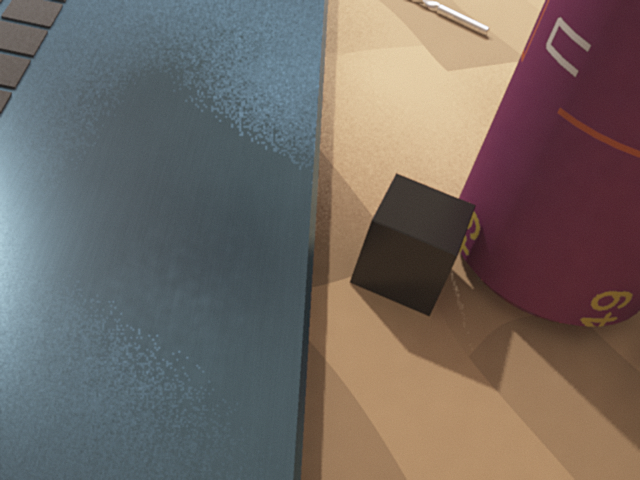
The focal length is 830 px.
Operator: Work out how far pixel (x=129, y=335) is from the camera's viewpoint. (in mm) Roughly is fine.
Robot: Roughly 189 millimeters from the viewpoint.
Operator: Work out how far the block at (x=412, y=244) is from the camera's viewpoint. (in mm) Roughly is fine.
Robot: Roughly 219 millimeters from the viewpoint.
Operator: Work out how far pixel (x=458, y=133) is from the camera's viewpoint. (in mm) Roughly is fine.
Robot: Roughly 307 millimeters from the viewpoint.
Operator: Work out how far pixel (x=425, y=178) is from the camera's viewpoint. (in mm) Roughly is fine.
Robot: Roughly 281 millimeters from the viewpoint.
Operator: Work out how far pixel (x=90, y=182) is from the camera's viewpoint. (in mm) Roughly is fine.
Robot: Roughly 224 millimeters from the viewpoint.
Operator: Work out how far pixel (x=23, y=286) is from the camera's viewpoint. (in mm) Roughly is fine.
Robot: Roughly 193 millimeters from the viewpoint.
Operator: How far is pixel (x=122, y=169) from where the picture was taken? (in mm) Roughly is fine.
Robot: It's about 231 millimeters away.
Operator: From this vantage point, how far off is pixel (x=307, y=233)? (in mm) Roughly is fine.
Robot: About 229 millimeters from the camera.
